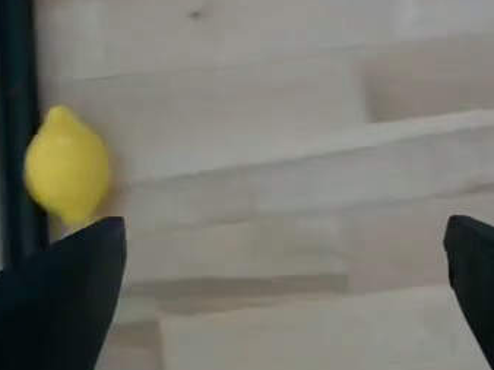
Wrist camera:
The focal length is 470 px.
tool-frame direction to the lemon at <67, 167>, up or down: down
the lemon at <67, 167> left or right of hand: left
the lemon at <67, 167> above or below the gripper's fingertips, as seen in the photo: above
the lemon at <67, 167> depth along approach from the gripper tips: 122 mm
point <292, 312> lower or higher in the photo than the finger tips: lower
